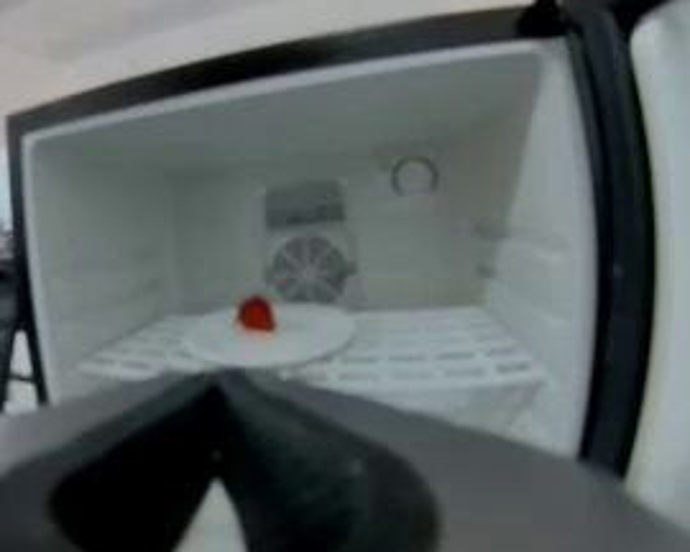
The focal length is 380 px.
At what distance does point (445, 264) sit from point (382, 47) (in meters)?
0.271

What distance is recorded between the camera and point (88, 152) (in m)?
0.256

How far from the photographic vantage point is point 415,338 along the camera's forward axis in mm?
346

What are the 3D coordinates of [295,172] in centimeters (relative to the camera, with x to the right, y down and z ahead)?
(-5.1, -11.2, 40.9)

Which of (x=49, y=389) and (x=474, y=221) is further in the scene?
(x=474, y=221)

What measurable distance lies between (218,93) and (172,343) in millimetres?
244

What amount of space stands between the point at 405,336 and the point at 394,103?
194 millimetres

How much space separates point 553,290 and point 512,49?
14.4 centimetres

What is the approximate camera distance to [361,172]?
1.334 ft

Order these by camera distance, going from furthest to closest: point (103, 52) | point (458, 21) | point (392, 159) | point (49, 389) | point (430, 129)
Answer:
point (103, 52) > point (392, 159) > point (430, 129) > point (49, 389) > point (458, 21)

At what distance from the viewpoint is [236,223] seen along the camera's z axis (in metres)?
0.424

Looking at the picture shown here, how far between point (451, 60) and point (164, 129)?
19.4 centimetres

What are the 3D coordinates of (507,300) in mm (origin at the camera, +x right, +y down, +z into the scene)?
(133, 22, 331)

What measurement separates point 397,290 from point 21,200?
0.373m

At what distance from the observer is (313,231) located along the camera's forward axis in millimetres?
420

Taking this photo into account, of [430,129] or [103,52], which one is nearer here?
[430,129]

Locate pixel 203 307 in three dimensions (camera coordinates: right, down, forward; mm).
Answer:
(-167, 43, 448)

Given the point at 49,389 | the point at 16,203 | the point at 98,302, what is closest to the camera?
the point at 16,203

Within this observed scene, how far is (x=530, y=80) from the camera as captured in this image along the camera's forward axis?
0.211 meters

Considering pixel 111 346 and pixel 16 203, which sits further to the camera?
pixel 111 346

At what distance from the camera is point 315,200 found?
415 mm

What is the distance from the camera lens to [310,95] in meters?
0.217

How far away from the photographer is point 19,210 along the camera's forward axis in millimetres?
223
